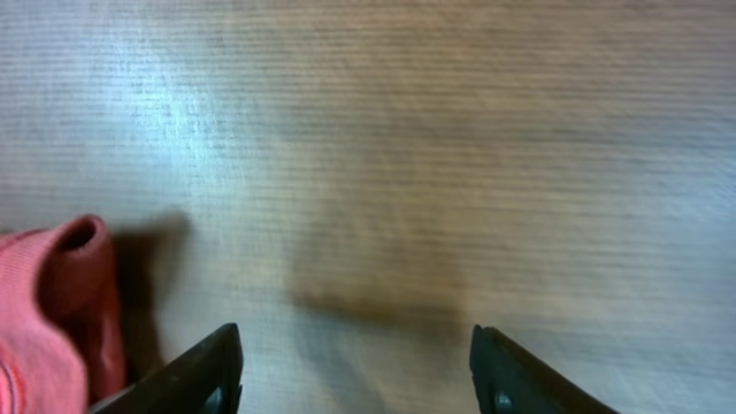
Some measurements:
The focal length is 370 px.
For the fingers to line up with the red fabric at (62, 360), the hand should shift 0.09 m left.
